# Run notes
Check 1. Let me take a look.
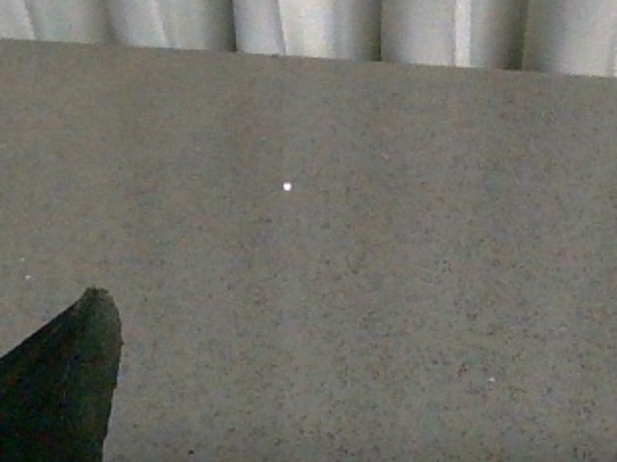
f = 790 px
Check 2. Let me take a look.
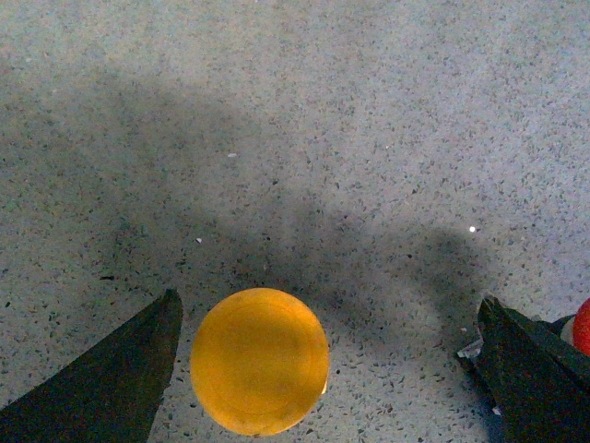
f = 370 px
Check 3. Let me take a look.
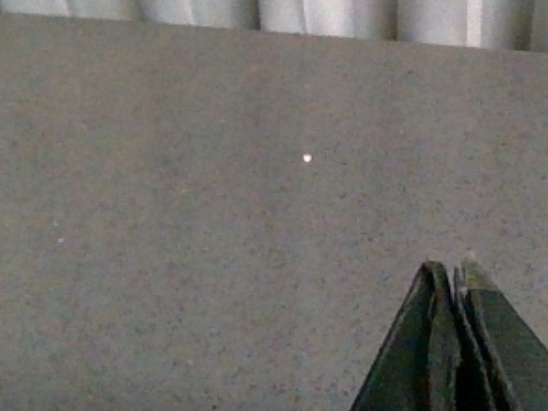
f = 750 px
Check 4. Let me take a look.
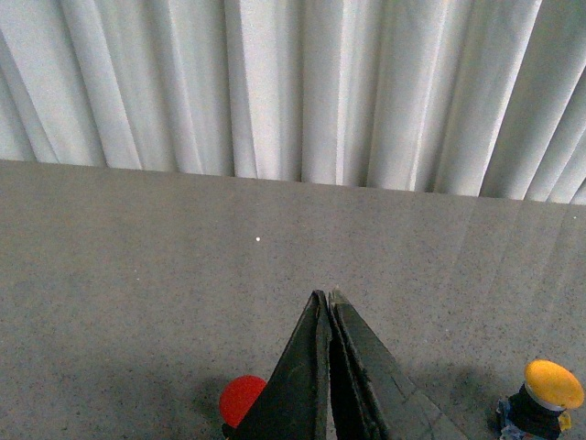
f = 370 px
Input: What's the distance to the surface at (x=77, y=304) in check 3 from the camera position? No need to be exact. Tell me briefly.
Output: Estimated at 45 cm.
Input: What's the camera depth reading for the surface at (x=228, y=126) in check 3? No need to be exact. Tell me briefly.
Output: About 60 cm from the camera.
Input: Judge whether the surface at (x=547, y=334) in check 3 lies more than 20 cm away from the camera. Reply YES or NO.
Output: YES
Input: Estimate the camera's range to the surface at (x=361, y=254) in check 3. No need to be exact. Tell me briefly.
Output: Estimated at 47 cm.
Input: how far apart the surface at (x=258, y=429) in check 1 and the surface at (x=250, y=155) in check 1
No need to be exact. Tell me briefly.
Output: roughly 25 cm
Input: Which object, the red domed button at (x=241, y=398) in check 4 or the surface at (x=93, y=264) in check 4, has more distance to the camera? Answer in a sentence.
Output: The surface at (x=93, y=264) in check 4 is further.
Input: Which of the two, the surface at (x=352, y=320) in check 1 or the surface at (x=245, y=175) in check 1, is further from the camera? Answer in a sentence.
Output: The surface at (x=245, y=175) in check 1 is deeper.
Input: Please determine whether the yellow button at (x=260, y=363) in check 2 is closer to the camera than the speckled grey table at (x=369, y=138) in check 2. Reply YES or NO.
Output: YES
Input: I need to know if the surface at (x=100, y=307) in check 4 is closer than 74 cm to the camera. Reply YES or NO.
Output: YES
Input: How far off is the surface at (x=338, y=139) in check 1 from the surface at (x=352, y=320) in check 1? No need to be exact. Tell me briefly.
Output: roughly 20 cm
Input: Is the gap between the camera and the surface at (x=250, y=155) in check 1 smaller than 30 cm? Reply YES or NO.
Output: NO
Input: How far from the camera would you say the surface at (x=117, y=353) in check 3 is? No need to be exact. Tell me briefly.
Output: Estimated at 42 cm.
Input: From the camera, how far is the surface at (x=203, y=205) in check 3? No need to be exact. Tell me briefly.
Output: 52 cm or so.
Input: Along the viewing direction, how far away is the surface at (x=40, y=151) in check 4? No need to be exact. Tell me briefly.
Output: Looks like 74 cm.
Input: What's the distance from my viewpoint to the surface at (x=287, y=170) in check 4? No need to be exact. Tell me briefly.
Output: Approximately 72 cm.
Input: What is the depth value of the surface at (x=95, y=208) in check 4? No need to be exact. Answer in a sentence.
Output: The camera is 63 cm from the surface at (x=95, y=208) in check 4.
